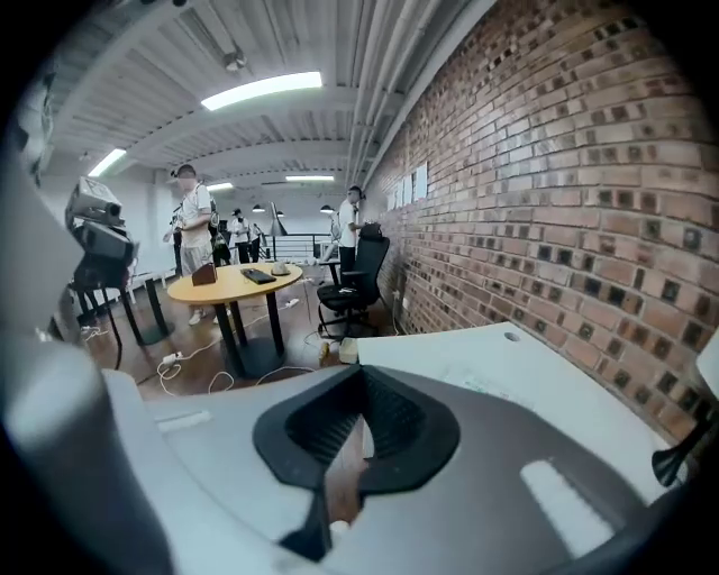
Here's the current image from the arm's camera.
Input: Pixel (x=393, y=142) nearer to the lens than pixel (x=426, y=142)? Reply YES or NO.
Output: NO.
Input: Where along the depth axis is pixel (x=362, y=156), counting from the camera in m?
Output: Depth: 2.83 metres.
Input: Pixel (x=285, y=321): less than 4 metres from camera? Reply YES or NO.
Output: YES.
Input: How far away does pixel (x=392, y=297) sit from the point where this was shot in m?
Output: About 2.06 metres from the camera.
